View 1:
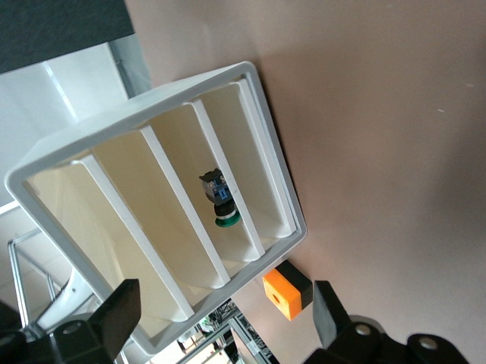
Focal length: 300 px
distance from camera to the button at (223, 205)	40.9 centimetres
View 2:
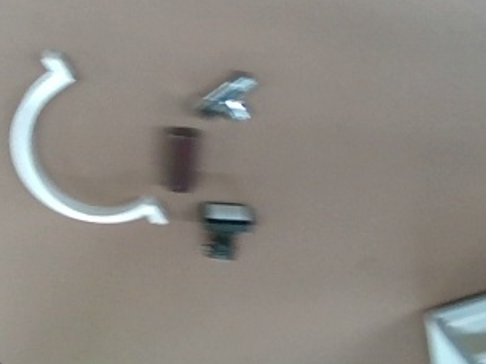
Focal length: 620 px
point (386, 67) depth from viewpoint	62.9 centimetres
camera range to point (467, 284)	75.4 centimetres
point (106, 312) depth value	69.4 centimetres
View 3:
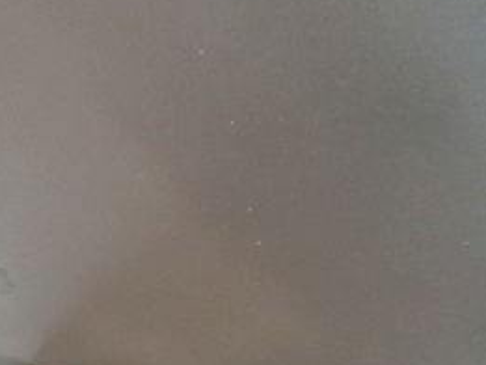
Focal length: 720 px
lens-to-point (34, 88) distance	35.6 centimetres
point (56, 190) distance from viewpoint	40.1 centimetres
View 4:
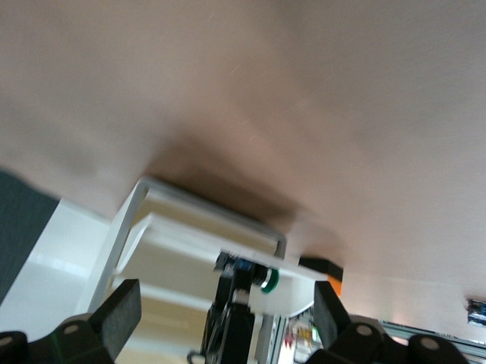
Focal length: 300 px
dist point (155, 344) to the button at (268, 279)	17.5 centimetres
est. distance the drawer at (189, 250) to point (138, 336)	13.3 centimetres
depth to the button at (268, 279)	40.0 centimetres
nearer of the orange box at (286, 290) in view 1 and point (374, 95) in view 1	Point (374, 95) in view 1
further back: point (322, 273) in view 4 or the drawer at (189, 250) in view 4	Point (322, 273) in view 4
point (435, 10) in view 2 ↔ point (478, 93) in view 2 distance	10.5 centimetres
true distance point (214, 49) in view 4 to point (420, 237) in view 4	36.1 centimetres
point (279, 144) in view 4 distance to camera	29.1 centimetres
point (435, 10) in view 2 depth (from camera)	61.2 centimetres
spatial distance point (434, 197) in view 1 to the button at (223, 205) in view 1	24.9 centimetres
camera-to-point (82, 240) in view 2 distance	65.5 centimetres
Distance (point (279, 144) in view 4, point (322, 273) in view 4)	41.0 centimetres
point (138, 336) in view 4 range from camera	39.3 centimetres
